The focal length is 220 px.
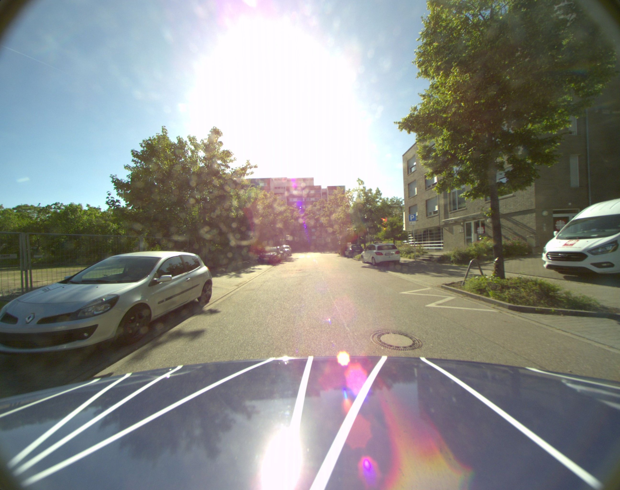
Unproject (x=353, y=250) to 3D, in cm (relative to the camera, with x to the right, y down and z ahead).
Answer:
(454, 30, 2355)

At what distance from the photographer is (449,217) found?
63.2 feet

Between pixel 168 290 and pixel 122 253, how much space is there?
36543 mm

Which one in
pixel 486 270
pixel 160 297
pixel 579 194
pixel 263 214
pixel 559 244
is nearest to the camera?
pixel 160 297

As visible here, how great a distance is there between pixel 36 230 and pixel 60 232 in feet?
30.9

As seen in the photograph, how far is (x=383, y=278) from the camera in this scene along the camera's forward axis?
10168 millimetres

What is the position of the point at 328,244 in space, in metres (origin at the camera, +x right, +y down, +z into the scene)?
(5.09, -0.79, 64.68)

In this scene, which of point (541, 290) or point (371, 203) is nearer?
point (541, 290)

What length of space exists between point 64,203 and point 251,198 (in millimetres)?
39160

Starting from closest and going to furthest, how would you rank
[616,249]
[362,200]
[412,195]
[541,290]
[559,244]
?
[541,290] < [616,249] < [559,244] < [362,200] < [412,195]

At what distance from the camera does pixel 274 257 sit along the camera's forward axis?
63.7 ft

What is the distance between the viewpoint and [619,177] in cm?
1203

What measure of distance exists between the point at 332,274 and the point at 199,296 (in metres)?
7.28

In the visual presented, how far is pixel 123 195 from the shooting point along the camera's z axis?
10.1m

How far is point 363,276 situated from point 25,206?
10614 cm

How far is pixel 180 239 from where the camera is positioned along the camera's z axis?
1219cm

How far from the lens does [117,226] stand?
1283 inches

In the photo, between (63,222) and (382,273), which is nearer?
(382,273)

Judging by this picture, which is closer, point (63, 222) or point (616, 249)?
point (616, 249)

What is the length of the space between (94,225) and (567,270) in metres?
46.7

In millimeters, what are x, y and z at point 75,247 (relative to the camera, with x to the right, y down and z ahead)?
(-31914, -63, 29524)

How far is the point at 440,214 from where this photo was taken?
2041 cm

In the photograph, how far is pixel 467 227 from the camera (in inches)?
686
